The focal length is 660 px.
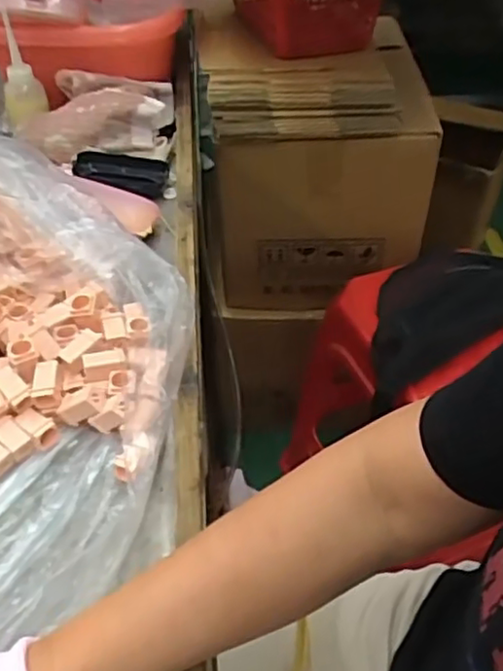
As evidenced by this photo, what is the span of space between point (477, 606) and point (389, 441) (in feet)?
0.330

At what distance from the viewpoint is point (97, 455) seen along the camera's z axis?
0.537 meters

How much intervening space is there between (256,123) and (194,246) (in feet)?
0.798

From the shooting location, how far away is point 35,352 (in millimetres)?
562

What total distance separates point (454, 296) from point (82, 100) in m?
0.526

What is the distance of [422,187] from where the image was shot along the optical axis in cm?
93.4

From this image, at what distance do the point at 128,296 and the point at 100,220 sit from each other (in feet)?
0.282

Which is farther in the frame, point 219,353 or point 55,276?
point 219,353

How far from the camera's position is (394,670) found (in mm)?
458

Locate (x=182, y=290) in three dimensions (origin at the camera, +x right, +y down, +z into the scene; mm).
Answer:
(-65, -43, 621)

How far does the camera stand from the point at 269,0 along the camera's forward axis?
996 millimetres

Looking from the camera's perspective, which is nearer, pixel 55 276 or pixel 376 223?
pixel 55 276

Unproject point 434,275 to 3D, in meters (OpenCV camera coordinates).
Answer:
(0.240, -0.079, 0.844)

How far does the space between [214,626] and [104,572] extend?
0.128 m

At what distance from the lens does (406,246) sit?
100.5 cm

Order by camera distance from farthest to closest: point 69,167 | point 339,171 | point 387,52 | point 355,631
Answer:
point 387,52, point 339,171, point 69,167, point 355,631

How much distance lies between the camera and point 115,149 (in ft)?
2.633

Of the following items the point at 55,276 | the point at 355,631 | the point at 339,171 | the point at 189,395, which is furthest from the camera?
the point at 339,171

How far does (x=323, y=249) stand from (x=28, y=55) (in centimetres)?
48.2

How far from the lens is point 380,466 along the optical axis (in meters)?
0.375

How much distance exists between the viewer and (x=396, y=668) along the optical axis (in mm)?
457

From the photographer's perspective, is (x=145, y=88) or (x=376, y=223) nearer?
(x=145, y=88)

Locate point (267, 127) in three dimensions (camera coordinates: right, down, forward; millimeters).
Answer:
(21, -273, 850)
